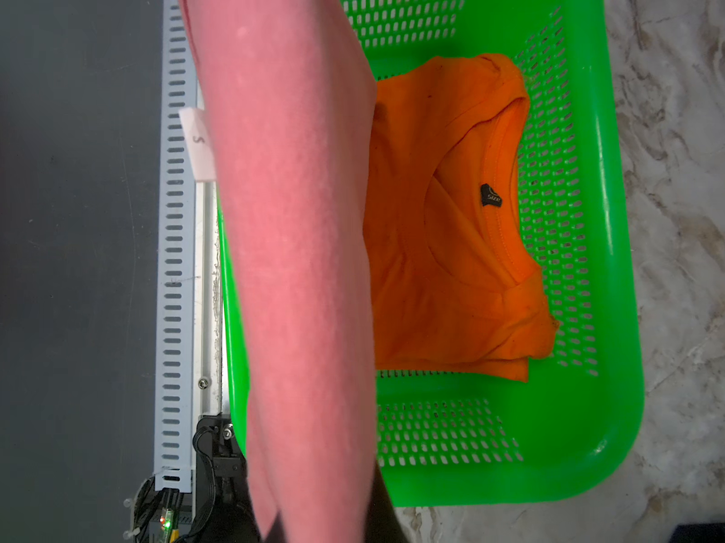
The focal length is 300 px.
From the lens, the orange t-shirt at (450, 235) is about 26.8 cm away.
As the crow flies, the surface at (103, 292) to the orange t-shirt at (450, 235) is 35.1 cm.
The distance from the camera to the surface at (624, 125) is 31.1 cm.
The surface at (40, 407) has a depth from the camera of 29.3 cm.
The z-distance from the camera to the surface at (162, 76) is 30.5 cm.
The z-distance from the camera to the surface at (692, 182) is 31.0 cm.
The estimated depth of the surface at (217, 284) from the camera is 30.0 cm.
